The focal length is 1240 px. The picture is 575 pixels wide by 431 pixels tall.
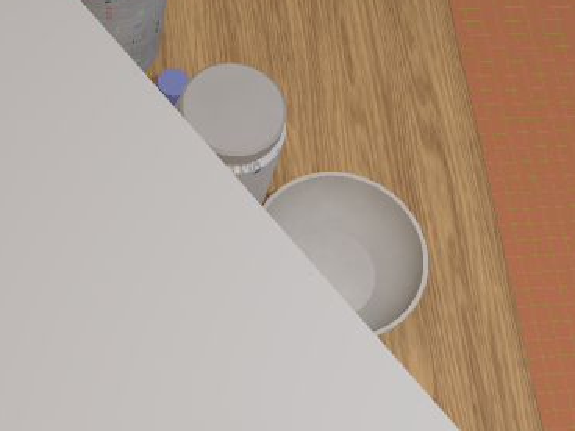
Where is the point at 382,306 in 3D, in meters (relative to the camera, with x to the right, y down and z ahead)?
(0.062, 0.060, 0.823)

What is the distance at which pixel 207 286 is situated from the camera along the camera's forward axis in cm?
59.7

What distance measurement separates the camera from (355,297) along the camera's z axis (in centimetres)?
83.1

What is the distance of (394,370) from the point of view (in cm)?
59.5

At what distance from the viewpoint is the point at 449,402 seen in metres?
0.816

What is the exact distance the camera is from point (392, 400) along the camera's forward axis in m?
0.589

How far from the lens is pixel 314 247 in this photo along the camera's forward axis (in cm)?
84.1

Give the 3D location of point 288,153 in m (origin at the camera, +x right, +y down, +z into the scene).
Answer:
(0.001, -0.044, 0.872)

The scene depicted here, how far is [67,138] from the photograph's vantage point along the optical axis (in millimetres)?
618

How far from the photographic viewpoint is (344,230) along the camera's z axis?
84.8cm
